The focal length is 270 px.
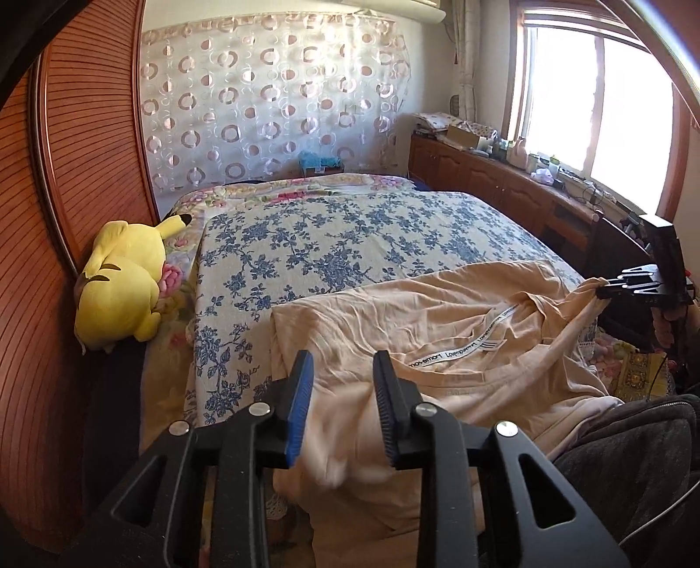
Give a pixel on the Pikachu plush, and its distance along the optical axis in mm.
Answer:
(122, 284), 447 mm

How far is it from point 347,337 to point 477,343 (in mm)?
131

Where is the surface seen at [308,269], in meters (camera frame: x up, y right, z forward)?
(0.032, -0.045, 0.344)

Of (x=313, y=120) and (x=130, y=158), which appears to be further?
(x=313, y=120)

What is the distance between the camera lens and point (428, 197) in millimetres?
589

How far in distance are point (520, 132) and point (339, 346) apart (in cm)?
226.5

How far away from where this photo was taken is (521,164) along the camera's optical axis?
4.570ft

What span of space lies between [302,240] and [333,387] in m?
0.251

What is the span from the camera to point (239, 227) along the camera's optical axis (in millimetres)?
430

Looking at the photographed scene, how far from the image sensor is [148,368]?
452mm

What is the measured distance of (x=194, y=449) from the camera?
0.061 meters

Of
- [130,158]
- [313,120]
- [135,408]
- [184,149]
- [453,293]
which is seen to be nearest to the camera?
[453,293]

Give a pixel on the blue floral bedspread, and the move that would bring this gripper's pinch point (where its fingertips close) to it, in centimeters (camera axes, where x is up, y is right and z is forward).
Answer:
[341, 236], offset (12.5, -0.3, 28.5)

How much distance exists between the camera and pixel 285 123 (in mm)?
1731

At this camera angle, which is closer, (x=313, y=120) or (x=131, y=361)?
(x=131, y=361)

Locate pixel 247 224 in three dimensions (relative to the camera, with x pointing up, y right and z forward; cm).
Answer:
(12.0, -16.7, 43.7)

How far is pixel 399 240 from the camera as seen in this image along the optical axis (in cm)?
41.8

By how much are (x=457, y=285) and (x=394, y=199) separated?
29.8 centimetres

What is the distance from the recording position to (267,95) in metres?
1.528
